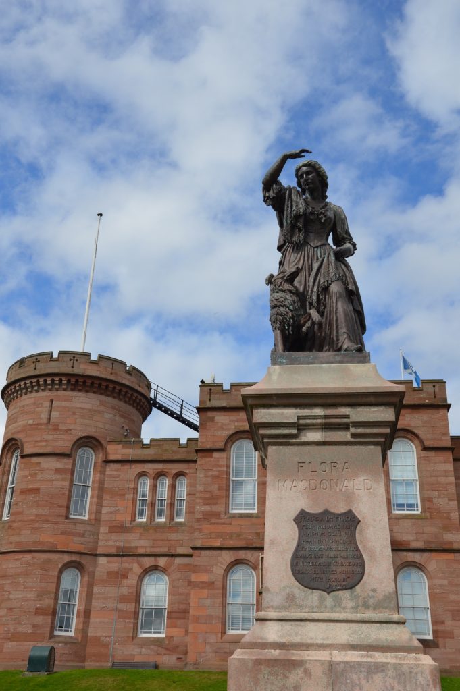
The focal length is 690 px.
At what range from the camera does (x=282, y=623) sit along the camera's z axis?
5504 mm

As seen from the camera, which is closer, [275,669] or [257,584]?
[275,669]

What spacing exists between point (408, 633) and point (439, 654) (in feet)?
68.7

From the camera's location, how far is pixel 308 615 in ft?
18.1

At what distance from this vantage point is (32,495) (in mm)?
28719

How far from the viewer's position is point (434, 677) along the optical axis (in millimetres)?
4996

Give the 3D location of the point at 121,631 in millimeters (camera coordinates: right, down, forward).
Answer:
(-4256, 11293, 27141)

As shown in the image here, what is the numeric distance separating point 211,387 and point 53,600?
10.5 meters

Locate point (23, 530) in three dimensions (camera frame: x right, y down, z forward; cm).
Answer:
(-843, 759, 2820)

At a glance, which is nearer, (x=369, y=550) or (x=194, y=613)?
(x=369, y=550)

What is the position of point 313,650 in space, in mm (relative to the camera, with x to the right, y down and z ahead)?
(640, 2337, 5270)

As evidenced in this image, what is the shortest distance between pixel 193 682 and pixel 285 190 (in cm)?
1880

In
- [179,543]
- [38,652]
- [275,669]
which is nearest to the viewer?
[275,669]

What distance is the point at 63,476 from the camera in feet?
95.3

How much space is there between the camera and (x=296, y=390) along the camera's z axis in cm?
627

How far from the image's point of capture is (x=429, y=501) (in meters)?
25.7

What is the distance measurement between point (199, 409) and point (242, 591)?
719 cm

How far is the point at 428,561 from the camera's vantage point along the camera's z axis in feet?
81.5

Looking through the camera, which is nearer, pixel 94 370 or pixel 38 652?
pixel 38 652

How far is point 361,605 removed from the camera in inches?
219

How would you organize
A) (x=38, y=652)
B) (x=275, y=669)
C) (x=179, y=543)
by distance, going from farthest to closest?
(x=179, y=543) → (x=38, y=652) → (x=275, y=669)

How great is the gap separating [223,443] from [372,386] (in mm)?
21697

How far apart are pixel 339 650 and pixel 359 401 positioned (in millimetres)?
2081
